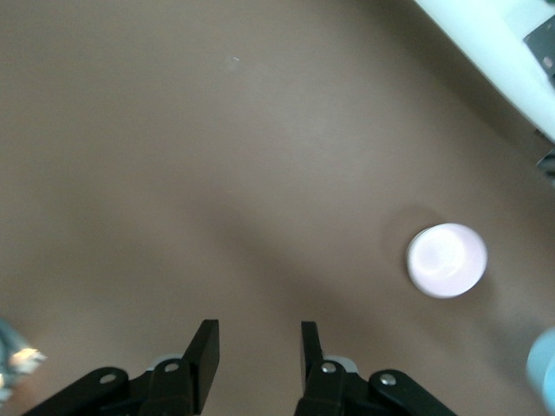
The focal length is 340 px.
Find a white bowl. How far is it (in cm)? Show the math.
Location: (447, 253)
Endpoints: (408, 273), (486, 247)
Size in pixels = √((486 - 408)² + (273 - 247)²) = 82 px
True size ≈ 13.3 cm
Distance = focal length × true size / size in pixels = 340 × 13.3 / 82 = 55.1 cm
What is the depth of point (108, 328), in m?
0.644
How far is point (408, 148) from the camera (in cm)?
55.4
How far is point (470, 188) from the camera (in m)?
0.556
